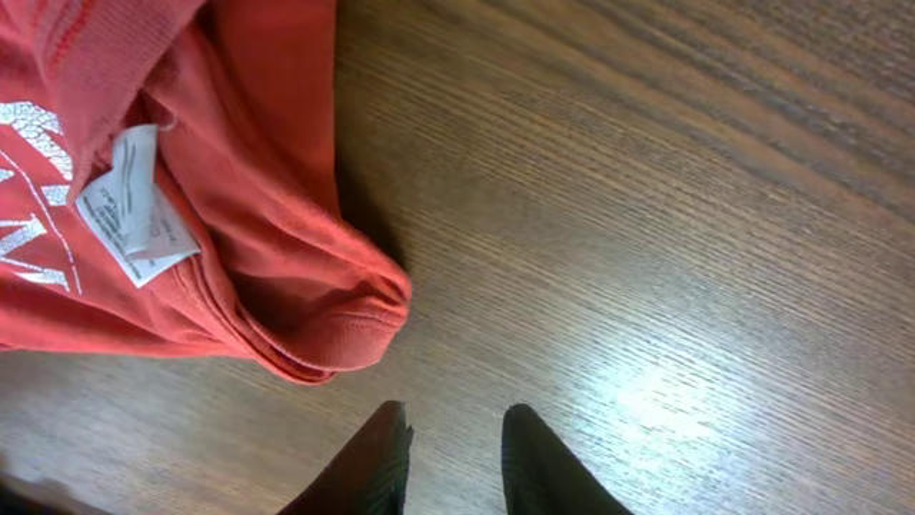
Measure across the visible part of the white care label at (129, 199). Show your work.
True span: about 4.3 cm
Edges: (113, 152), (155, 276)
Apparent span = sqrt((155 - 113)^2 + (276 - 152)^2) = 131 px
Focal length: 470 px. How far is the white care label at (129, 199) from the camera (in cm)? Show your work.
Depth = focal length * true span / apparent span = 470 * 4.3 / 131 = 15.4 cm
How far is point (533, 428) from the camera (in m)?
0.079
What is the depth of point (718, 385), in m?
0.183
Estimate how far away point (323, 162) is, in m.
0.159
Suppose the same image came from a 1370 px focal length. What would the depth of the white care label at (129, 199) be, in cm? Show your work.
Depth = focal length * true span / apparent span = 1370 * 4.3 / 131 = 45.0 cm
